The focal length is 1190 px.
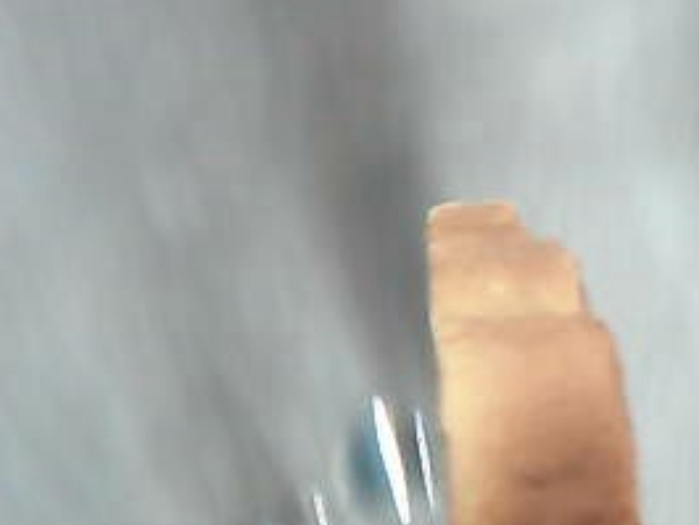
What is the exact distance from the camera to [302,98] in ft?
1.24

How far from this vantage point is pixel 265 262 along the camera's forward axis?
0.37 metres

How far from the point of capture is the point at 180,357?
36.7 cm

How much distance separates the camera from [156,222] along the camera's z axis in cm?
37.4

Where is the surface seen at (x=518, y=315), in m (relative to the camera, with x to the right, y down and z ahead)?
(0.016, 0.005, 0.113)

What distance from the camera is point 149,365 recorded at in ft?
1.20

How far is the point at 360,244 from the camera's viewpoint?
36.8 cm

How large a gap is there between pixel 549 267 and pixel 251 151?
259 mm

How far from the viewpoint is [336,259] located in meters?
0.37

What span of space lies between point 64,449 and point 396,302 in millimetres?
106

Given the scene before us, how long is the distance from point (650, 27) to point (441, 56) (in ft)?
0.21

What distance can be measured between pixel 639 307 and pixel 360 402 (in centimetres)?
9.0

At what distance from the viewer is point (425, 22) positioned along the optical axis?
0.38m

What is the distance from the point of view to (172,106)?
1.244ft

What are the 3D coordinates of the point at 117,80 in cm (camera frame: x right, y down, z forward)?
(-6.8, -5.3, 38.2)

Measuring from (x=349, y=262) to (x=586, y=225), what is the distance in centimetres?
7.3

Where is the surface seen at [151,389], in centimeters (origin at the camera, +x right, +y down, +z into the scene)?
(-5.8, 3.8, 36.6)
